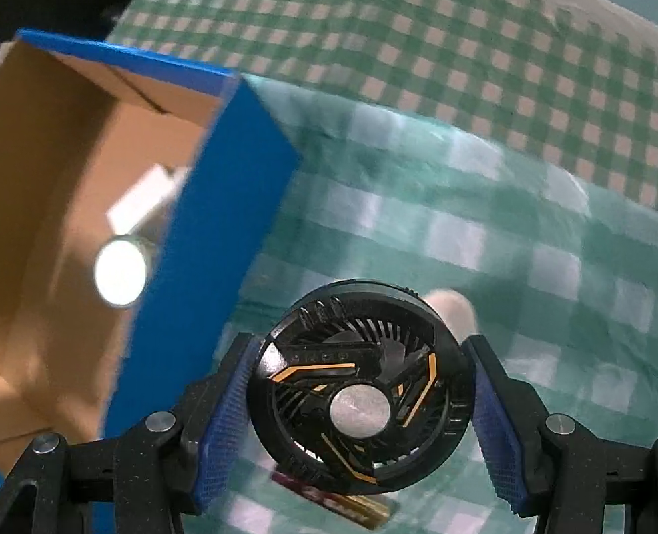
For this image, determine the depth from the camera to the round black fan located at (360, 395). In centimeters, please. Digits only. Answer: 10.3
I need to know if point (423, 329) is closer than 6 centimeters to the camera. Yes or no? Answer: no
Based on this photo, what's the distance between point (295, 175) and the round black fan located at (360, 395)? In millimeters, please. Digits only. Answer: 191
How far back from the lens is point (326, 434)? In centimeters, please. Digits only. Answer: 10.5
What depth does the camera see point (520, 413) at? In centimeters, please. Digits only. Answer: 7.9
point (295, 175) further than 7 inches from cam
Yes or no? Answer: yes
